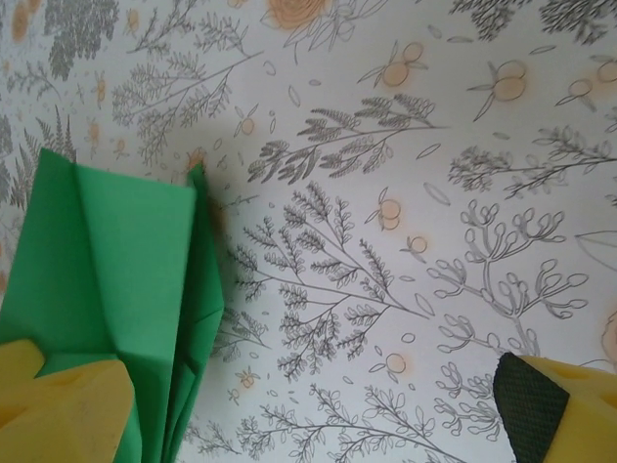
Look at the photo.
(1) The spot at pixel [595, 235] — depth in centimetres? A rough figure will do. Leave out the unit.
Solution: 13
(2) how far between the spot at pixel [205, 238] and the spot at pixel [595, 235]
(Unit: centimetres) A rough figure will do. Leave out the unit.
Solution: 18
(3) The spot at pixel [291, 32] closer than the spot at pixel [197, 106]? (yes/no)
Solution: yes
(4) Check whether the distance from the camera to the spot at pixel [606, 70] is below 30 centimeters. (yes/no)
Solution: yes
(5) How far is the spot at pixel [4, 310] from where the picture was taken in centimetres? A rough figure will do. Leave out the unit.
Solution: 17
(6) How far would I have to move to get from the spot at pixel [291, 32] to the spot at pixel [197, 106] in a straight line in centimetres? A rough figure will do. Leave out the unit.
Solution: 8
(7) The spot at pixel [205, 238] is how far from the camera in centimetres? A rough figure will do. Leave out the unit.
Solution: 21
(8) Is the camera more than 10 centimeters away from the spot at pixel [350, 410]? (yes/no)
Solution: yes
